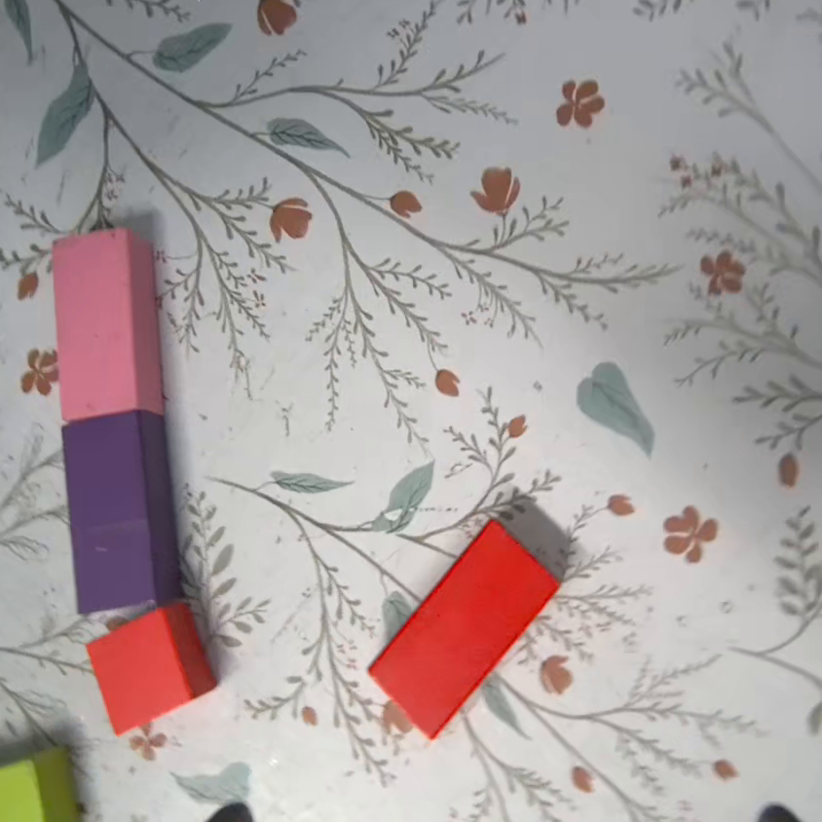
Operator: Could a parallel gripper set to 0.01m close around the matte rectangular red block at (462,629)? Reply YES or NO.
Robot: NO
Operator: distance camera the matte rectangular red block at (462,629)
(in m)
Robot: Estimated at 0.200m.
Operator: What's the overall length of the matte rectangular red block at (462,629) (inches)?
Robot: I'd say 2.3in.
